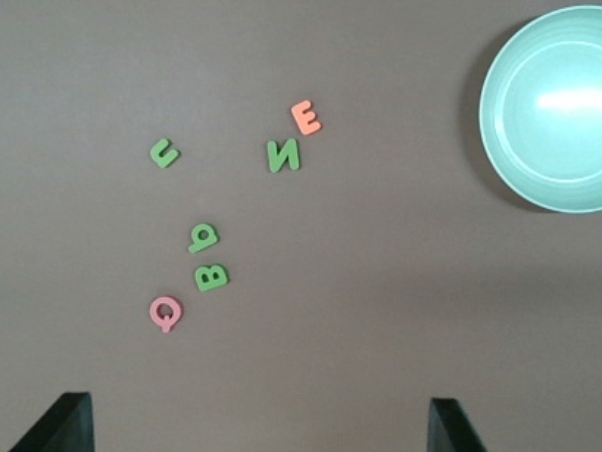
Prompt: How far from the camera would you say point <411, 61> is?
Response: I'd say 570 millimeters.

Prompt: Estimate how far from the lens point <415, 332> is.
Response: 610 millimeters or so.

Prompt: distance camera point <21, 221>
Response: It's about 602 millimeters away.

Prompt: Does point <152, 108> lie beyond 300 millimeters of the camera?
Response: yep

